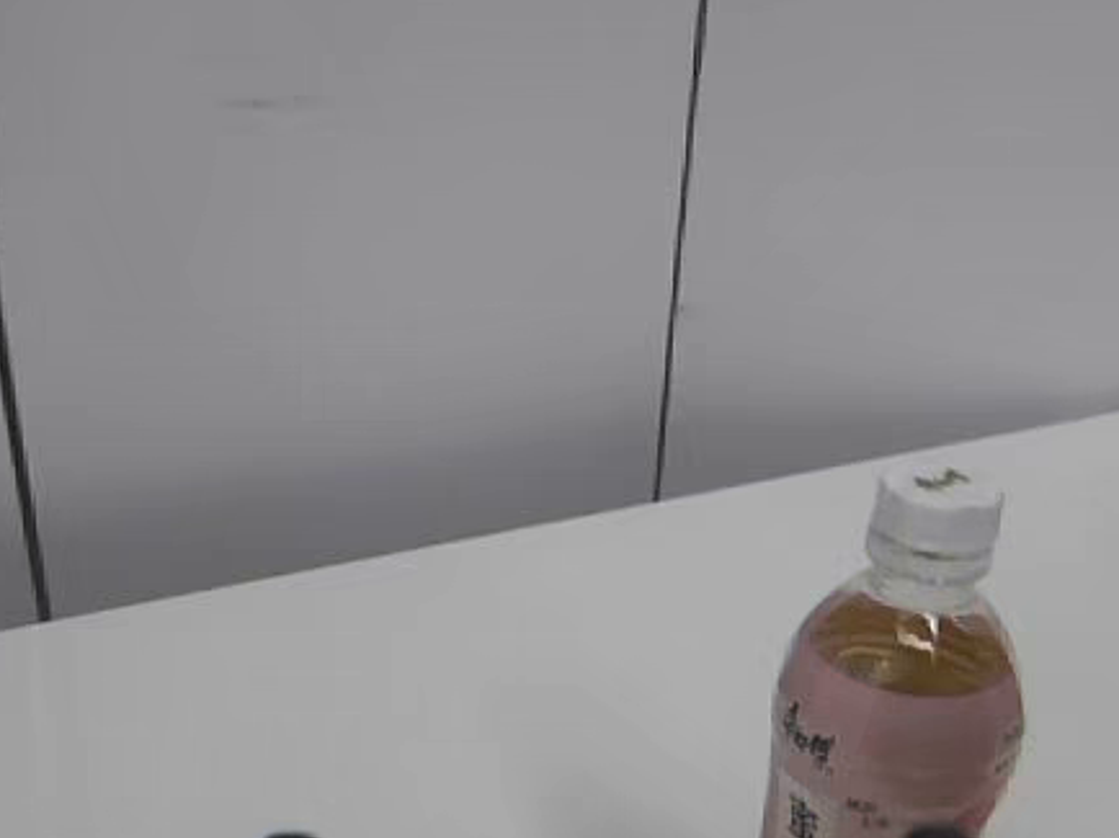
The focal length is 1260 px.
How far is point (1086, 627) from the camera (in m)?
0.68
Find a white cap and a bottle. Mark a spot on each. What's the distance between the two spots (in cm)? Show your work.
White cap: at (934, 524), depth ≈ 30.7 cm
Bottle: at (895, 707), depth ≈ 31.0 cm
Difference in the image plane ≈ 4.5 cm
Depth difference = 31.0 - 30.7 = 0.3 cm
Straight-line distance = √(difference in the image plane² + depth difference²) = √(4.5² + 0.3²) = 4.5 cm
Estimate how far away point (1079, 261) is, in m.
0.92
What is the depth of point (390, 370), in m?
0.74
